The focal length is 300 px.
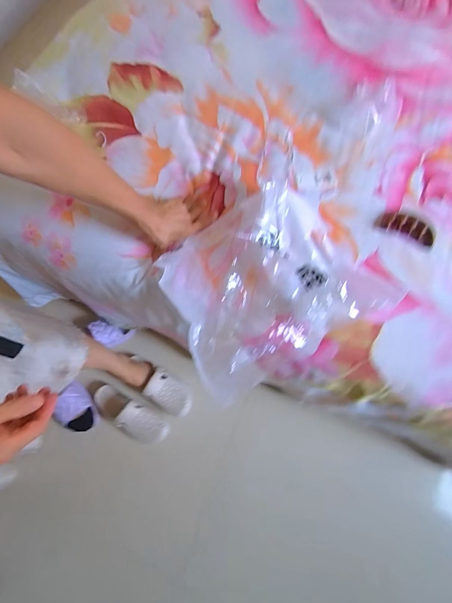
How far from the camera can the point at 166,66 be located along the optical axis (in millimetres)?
673

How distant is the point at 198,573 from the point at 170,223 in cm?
118.1

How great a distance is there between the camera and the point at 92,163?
1.128 feet

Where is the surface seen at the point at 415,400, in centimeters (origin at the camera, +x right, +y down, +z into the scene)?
(31.3, 16.4, 49.3)

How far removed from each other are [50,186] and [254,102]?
19.16 inches

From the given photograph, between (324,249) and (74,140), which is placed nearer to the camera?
(74,140)

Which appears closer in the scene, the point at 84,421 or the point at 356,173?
the point at 356,173

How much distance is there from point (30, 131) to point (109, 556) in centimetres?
126.9

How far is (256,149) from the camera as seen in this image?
59.6 centimetres

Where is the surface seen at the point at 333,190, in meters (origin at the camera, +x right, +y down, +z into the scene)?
(0.205, -0.211, 0.569)

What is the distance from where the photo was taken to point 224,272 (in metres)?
0.510

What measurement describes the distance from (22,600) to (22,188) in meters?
1.161

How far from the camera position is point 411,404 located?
0.502m

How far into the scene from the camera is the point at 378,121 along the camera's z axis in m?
0.602

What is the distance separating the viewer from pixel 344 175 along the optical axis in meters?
0.586

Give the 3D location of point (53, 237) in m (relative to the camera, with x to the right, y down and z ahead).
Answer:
(-0.328, -0.123, 0.569)

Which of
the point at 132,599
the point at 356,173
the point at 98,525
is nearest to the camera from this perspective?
the point at 356,173

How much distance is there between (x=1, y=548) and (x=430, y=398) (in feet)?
4.360

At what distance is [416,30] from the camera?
0.754 meters

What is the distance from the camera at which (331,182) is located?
57.2 centimetres

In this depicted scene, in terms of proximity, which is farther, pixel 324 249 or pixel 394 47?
pixel 394 47

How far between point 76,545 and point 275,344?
1101 mm

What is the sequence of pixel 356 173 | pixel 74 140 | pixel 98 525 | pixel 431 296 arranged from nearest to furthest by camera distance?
pixel 74 140
pixel 431 296
pixel 356 173
pixel 98 525
